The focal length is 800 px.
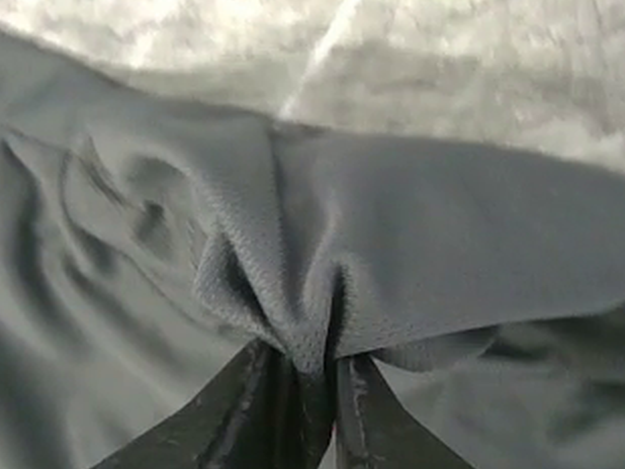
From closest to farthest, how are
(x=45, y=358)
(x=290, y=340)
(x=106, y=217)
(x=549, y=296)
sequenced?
(x=290, y=340), (x=549, y=296), (x=106, y=217), (x=45, y=358)

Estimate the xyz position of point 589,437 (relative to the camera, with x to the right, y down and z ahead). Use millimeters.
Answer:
(69, 51, 195)

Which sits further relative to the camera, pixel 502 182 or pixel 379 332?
pixel 502 182

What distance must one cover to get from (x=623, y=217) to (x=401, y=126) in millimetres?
56

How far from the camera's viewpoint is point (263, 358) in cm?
13.1

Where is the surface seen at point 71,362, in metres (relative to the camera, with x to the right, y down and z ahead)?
(-0.068, 0.037, 0.227)

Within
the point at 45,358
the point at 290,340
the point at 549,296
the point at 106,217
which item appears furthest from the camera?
the point at 45,358

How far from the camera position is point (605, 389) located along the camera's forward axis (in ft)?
0.625

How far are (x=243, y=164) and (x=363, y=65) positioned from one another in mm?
46

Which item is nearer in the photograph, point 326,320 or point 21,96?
point 326,320

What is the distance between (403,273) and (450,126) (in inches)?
2.14

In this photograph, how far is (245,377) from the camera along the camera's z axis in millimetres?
120

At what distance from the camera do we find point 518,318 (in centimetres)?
16.1

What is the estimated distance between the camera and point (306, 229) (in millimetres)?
151

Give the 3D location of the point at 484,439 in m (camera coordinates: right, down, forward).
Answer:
(0.044, 0.053, 0.202)

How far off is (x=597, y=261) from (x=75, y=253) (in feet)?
0.434

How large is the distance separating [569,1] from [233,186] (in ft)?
0.285

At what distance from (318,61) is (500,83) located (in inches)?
1.72

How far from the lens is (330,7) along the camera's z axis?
0.622 ft

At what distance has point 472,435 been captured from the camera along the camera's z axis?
20.3 centimetres

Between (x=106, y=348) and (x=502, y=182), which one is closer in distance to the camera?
(x=502, y=182)

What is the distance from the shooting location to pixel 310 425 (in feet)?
0.456

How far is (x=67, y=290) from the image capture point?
0.722 feet
